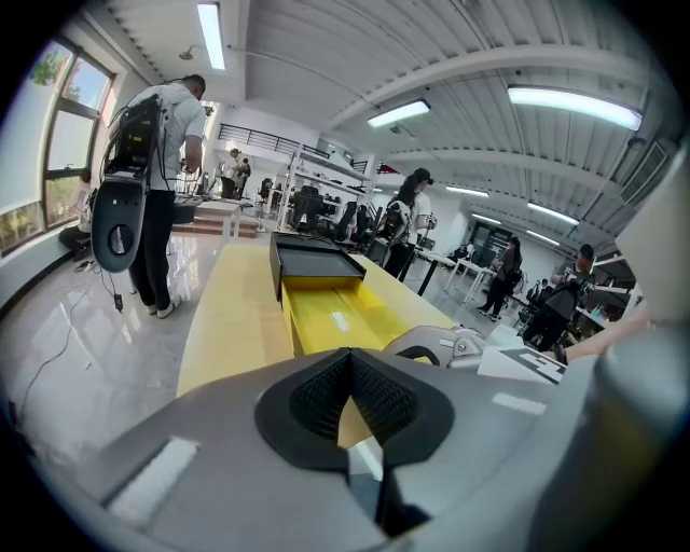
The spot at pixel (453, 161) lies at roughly 47.6 ft from the camera.
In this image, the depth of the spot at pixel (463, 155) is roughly 40.9 ft.
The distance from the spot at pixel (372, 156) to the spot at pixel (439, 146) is 28.9 ft.
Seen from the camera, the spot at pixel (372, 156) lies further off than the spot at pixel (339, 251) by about 52.1 ft.
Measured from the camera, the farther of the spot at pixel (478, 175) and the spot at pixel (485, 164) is the spot at pixel (478, 175).
